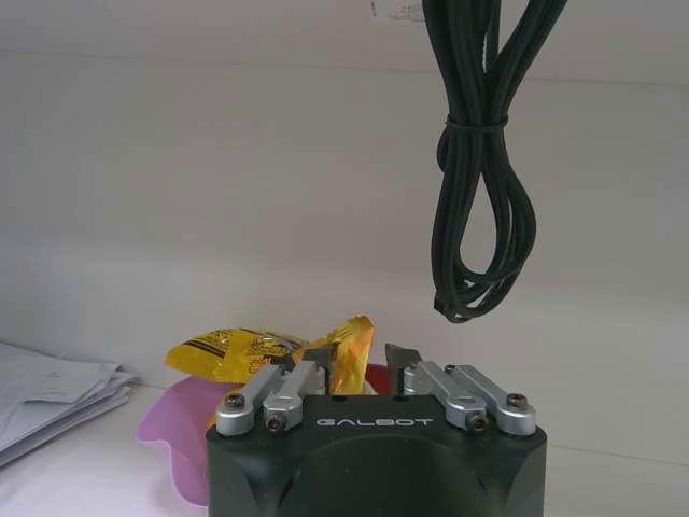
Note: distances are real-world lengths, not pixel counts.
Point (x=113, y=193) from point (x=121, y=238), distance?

Approx. 4.6 cm

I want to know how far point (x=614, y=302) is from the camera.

Approx. 37.1 cm

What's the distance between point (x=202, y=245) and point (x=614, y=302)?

Approx. 38.5 cm

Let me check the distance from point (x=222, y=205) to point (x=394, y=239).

Approx. 16.9 cm

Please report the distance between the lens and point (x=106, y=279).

Approx. 43.3 cm

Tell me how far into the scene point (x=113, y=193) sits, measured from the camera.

Approx. 42.2 cm

